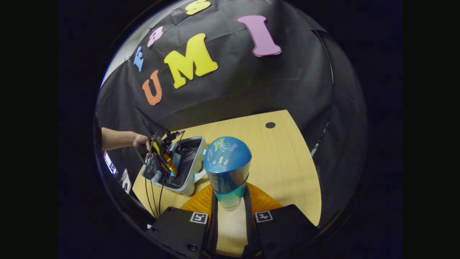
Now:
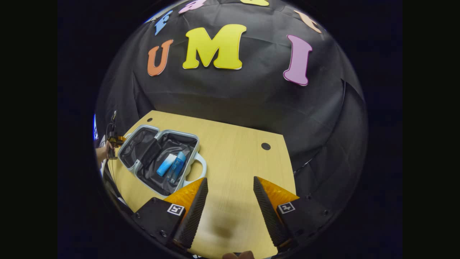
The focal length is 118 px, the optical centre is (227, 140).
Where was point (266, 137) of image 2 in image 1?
[269, 117]
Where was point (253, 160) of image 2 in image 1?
[260, 143]
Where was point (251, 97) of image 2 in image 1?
[238, 90]
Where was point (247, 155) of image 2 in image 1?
[254, 141]
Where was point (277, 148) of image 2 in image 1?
[282, 123]
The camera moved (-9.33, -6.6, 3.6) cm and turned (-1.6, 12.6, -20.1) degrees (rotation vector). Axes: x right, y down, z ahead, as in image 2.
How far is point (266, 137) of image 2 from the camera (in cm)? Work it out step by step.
Match in image 1: (269, 117)
Lens distortion: small
With the camera's turn undone = (269, 117) rotated by (1.6, -12.6, 20.1) degrees = (248, 126)
Shift in x = 248 - 266 = -18 px
Pixels from centre = 248 - 227 = 21 px
Depth = (focal length · move right - pixels from centre · move ahead) / shift = (118 · (-9.33) - 21 · 3.6) / (-18) = (-1100.94 - 75.6) / (-18) = -1176.54 / (-18) = 65.4 cm
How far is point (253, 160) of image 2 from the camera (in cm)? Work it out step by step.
Match in image 1: (260, 143)
Lens distortion: small
With the camera's turn undone = (260, 143) rotated by (1.6, -12.6, 20.1) degrees = (231, 146)
Shift in x = 231 - 253 = -22 px
Pixels from centre = 231 - 227 = 4 px
Depth = (focal length · move right - pixels from centre · move ahead) / shift = (118 · (-9.33) - 4 · 3.6) / (-22) = (-1100.94 - 14.4) / (-22) = -1115.34 / (-22) = 50.7 cm
